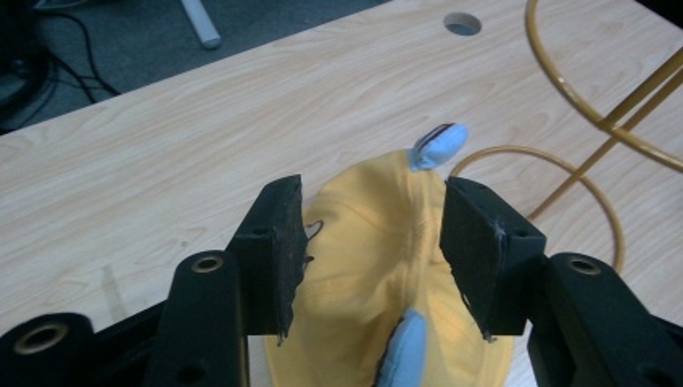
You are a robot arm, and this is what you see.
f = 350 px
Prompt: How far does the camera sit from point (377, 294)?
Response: about 0.161 metres

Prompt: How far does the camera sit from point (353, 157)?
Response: about 0.345 metres

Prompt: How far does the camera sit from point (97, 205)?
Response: about 0.314 metres

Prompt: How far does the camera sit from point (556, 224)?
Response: about 0.313 metres

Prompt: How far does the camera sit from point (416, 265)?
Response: about 0.158 metres

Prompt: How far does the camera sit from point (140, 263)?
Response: about 0.288 metres

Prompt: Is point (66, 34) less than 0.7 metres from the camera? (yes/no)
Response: no

